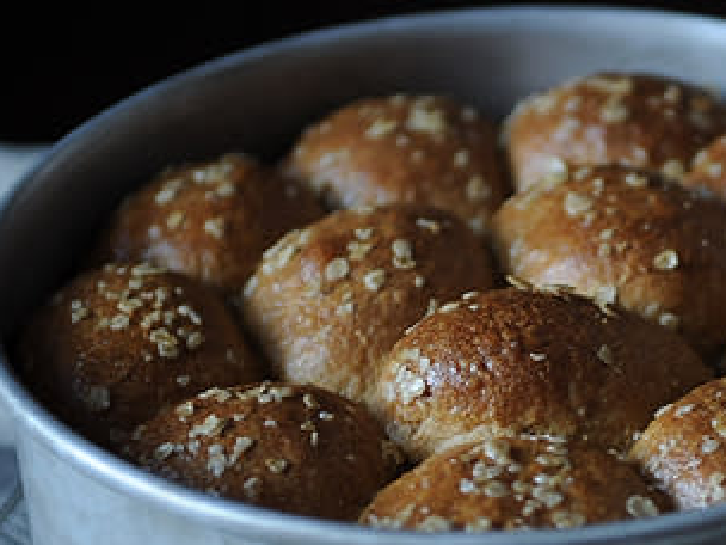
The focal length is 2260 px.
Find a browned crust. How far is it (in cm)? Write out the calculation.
Location: (531, 371)
Edges: (378, 381), (700, 362)
Size in the image = sqrt((700 - 378)^2 + (381 - 362)^2) = 323 px
Actual size ≈ 7.0 cm
Depth = focal length * actual size / size in the image = 2260 * 7.0 / 323 = 49.0 cm
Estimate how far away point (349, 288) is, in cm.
52.0
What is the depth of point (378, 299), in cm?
51.8
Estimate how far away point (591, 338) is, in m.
0.494
